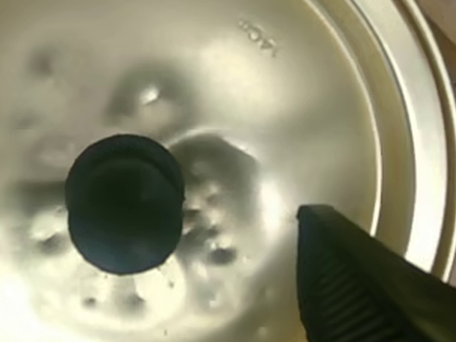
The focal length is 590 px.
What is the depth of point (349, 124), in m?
0.15
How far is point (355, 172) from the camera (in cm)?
15.1
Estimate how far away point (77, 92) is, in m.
0.14
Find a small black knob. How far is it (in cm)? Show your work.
Position in the image: (125, 183)
Endpoints: (66, 204), (181, 204)
Apparent span = 181 - 66 = 115 px
Physical span ≈ 2.4 cm
Distance from the camera = focal length · physical span / apparent span = 590 · 2.4 / 115 = 12.3 cm
